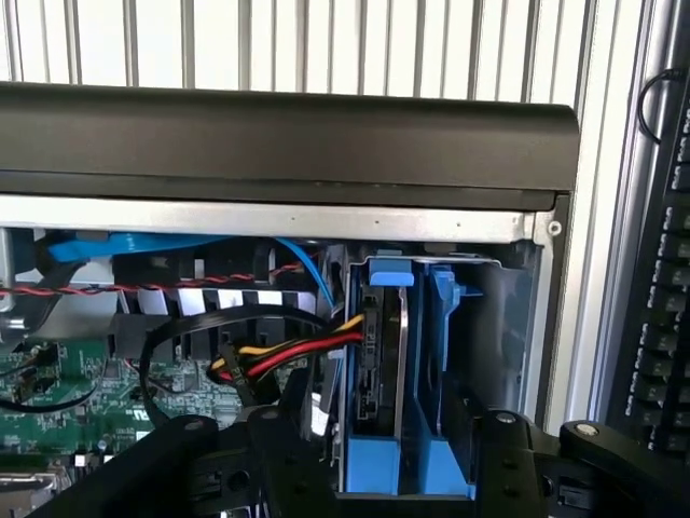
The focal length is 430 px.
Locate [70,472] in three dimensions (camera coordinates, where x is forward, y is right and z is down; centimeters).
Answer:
(32.2, -21.1, 16.0)

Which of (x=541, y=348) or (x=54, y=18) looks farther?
(x=54, y=18)

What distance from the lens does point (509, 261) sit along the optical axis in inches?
6.43

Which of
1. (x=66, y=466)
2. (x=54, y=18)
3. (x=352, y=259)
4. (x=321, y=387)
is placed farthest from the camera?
(x=66, y=466)

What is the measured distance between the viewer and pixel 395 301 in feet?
0.558

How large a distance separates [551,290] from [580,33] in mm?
248

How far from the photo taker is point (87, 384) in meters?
0.314

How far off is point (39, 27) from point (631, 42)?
42.0 cm

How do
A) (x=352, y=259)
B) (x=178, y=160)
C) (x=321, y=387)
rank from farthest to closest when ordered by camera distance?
(x=321, y=387) > (x=352, y=259) > (x=178, y=160)

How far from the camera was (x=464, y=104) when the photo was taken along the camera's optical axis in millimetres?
145

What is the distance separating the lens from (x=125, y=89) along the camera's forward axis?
0.142 meters

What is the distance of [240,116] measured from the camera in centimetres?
13.9

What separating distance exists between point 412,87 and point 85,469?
1.225 ft

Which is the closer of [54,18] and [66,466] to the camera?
[54,18]

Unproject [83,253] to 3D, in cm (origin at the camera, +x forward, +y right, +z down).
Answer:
(16.0, -9.9, -0.4)

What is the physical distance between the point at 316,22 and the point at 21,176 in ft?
0.754

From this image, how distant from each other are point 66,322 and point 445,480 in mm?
292

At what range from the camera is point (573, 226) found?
12.76 inches

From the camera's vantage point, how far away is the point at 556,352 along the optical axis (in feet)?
1.117

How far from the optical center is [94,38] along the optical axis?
29.7 cm

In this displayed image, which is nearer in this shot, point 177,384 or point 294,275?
point 294,275

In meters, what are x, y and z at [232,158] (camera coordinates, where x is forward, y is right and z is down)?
(0.140, -0.037, -0.035)
